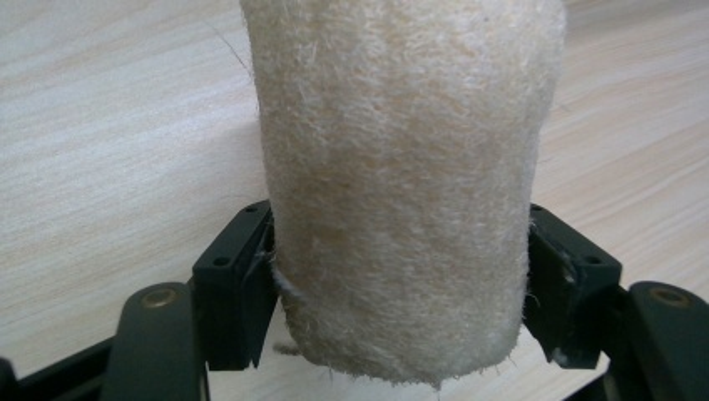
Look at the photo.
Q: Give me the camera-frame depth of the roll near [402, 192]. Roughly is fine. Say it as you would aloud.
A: Forty-nine millimetres.
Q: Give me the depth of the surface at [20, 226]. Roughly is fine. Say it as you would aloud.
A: One hundred twenty-one millimetres.
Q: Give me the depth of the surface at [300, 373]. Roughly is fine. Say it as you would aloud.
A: One hundred fifty-one millimetres.
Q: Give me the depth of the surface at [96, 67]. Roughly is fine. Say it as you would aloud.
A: One hundred twenty-six millimetres.
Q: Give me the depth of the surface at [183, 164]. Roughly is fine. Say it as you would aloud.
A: One hundred thirty-five millimetres.
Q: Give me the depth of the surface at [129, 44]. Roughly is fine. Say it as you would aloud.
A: One hundred twenty-nine millimetres.
